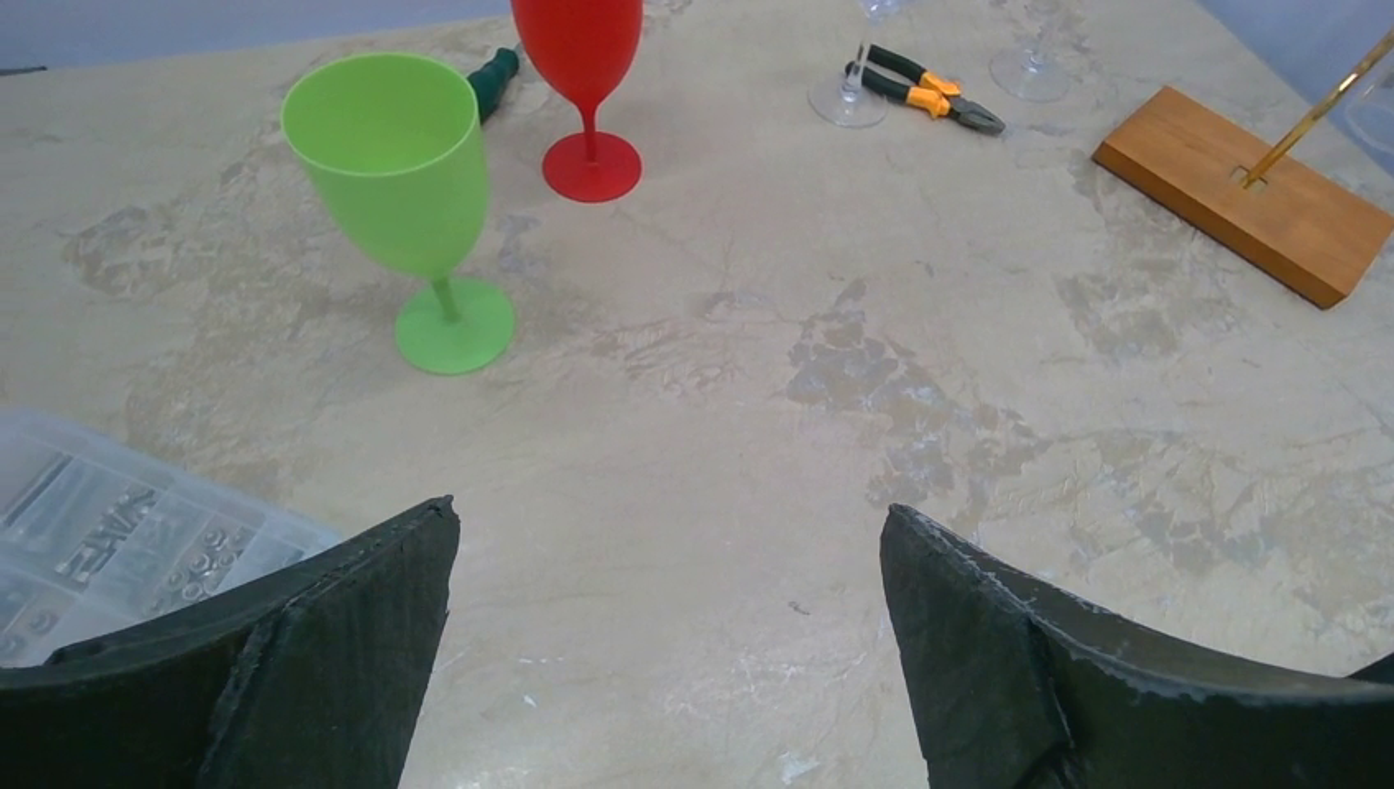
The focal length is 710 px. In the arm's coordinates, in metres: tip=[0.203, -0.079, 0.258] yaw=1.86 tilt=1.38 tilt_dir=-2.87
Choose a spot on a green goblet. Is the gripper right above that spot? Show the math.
Green goblet: at (380, 110)
Going straight down, the gripper lands at: (651, 694)
Offset right in the image ≈ -0.147 m
Offset up in the image ≈ 0.247 m
Image right, in the arm's axes = (cos(yaw), sin(yaw)) = (cos(1.86), sin(1.86)) = (-0.285, 0.958)
Image up, in the arm's axes = (-sin(yaw), cos(yaw)) = (-0.958, -0.285)
Move = offset right * image right + offset up * image up = -0.147 * (-0.285, 0.958) + 0.247 * (-0.958, -0.285) = (-0.195, -0.211) m
Goal = tip + move = (0.203, -0.079) + (-0.195, -0.211) = (0.008, -0.290) m
Length of the move = sqrt((-0.195)^2 + (-0.211)^2) = 0.287 m
Lined up (within 0.02 m)? 0.287 >= 0.02, so no
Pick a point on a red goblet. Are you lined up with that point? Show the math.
Red goblet: at (577, 33)
Going straight down, the gripper lands at: (651, 694)
Offset right in the image ≈ -0.058 m
Offset up in the image ≈ 0.332 m
Image right, in the arm's axes = (cos(yaw), sin(yaw)) = (cos(1.86), sin(1.86)) = (-0.285, 0.958)
Image up, in the arm's axes = (-sin(yaw), cos(yaw)) = (-0.958, -0.285)
Move = offset right * image right + offset up * image up = -0.058 * (-0.285, 0.958) + 0.332 * (-0.958, -0.285) = (-0.302, -0.150) m
Goal = tip + move = (0.203, -0.079) + (-0.302, -0.150) = (-0.099, -0.229) m
Length of the move = sqrt((-0.302)^2 + (-0.150)^2) = 0.337 m
Lined up (within 0.02 m)? 0.337 >= 0.02, so no
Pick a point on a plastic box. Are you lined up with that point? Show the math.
Plastic box: at (132, 538)
Going straight down, the gripper lands at: (651, 694)
Offset right in the image ≈ -0.248 m
Offset up in the image ≈ 0.058 m
Image right, in the arm's axes = (cos(yaw), sin(yaw)) = (cos(1.86), sin(1.86)) = (-0.285, 0.958)
Image up, in the arm's axes = (-sin(yaw), cos(yaw)) = (-0.958, -0.285)
Move = offset right * image right + offset up * image up = -0.248 * (-0.285, 0.958) + 0.058 * (-0.958, -0.285) = (0.015, -0.254) m
Goal = tip + move = (0.203, -0.079) + (0.015, -0.254) = (0.218, -0.333) m
Length of the move = sqrt(0.015^2 + (-0.254)^2) = 0.254 m
Lined up (within 0.02 m)? 0.254 >= 0.02, so no
